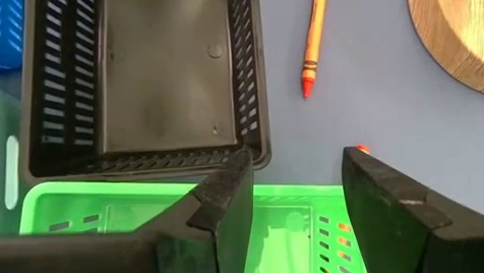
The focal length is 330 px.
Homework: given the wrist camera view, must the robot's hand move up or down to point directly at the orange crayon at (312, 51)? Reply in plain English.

It's up.

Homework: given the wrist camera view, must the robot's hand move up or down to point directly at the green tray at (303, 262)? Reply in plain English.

It's down.

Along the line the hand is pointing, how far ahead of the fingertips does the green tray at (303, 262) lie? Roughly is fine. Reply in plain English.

About 57 mm along the axis.

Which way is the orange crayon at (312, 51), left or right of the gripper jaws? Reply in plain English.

That's right.

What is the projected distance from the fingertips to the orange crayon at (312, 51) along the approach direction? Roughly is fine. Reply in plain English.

Around 121 mm to go.

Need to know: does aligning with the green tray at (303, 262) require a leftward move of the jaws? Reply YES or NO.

NO

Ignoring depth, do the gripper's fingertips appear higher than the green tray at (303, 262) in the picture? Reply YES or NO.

YES.

